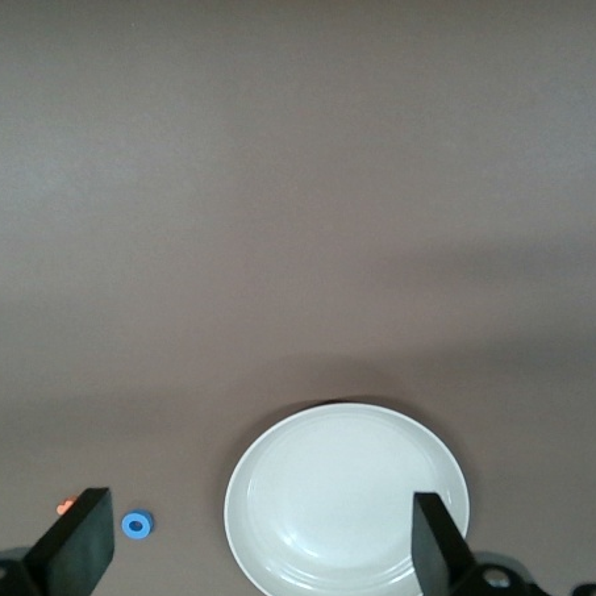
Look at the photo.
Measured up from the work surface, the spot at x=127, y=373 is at 0.0 cm.
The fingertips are 24.3 cm off the work surface.
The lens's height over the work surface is 39.0 cm.
